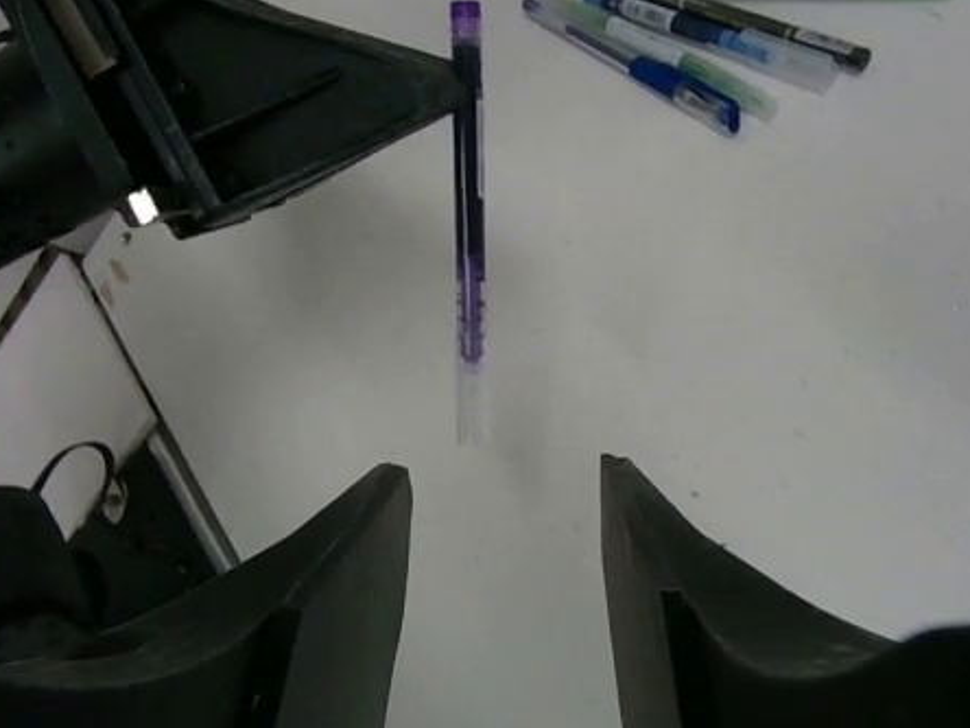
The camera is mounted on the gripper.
Question: Can you see if the purple pen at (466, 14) is left of the fingertips?
Options: Yes | No
Answer: Yes

Question: Robot, how far forward along the gripper's axis is the purple pen from your fingertips?
Options: 274 millimeters | 459 millimeters | 770 millimeters | 164 millimeters
Answer: 164 millimeters

